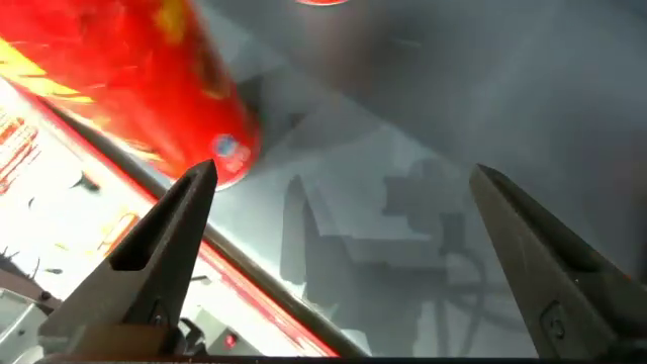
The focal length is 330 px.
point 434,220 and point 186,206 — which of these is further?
point 434,220

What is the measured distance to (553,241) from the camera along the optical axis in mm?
86

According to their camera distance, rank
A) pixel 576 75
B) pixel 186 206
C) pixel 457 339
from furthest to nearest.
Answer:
pixel 576 75, pixel 457 339, pixel 186 206

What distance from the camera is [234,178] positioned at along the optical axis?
0.21 meters

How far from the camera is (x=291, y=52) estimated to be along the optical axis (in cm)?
24.4

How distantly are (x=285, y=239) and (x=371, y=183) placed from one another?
6.3cm

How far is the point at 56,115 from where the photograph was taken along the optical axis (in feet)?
0.79

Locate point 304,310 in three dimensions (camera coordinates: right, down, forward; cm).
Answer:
(-1.0, 7.4, 18.8)

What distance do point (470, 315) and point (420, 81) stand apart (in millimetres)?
152

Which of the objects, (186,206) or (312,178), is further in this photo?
(312,178)

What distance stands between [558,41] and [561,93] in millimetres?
41

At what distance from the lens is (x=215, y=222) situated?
8.12 inches

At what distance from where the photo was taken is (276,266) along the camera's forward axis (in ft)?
0.64

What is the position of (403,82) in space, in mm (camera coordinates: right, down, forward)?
(56, -67, 231)

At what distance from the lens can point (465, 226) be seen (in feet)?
0.65

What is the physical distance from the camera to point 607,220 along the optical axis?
0.20 m

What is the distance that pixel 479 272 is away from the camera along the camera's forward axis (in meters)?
0.19

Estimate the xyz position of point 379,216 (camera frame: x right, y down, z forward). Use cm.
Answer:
(3.5, 2.3, 20.3)

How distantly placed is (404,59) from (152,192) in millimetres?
198

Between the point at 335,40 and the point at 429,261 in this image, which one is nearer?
the point at 429,261

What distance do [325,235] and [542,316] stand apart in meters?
0.13

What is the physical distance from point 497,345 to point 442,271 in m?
0.05

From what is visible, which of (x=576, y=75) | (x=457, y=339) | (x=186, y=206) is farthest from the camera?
(x=576, y=75)
